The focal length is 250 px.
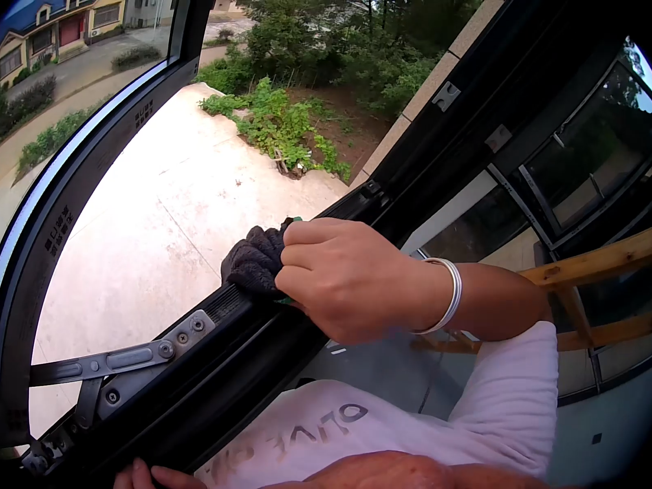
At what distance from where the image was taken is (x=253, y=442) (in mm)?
204

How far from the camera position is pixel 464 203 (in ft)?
3.132

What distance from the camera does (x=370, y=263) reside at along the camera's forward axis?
166 millimetres

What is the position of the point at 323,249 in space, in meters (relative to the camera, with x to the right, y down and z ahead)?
(-0.002, 0.004, 0.171)

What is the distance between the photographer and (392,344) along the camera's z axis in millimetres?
1855

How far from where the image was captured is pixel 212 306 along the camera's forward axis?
7.73 inches

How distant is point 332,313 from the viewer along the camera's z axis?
155 mm

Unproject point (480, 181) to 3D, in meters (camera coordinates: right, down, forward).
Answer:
(0.640, -0.260, 0.865)

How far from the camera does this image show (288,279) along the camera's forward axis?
17.3cm

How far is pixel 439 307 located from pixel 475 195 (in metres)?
0.959

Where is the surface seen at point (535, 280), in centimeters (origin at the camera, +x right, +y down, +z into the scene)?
(51.3, 8.7, 44.6)

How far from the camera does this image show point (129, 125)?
0.200m

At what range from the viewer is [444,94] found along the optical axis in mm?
228
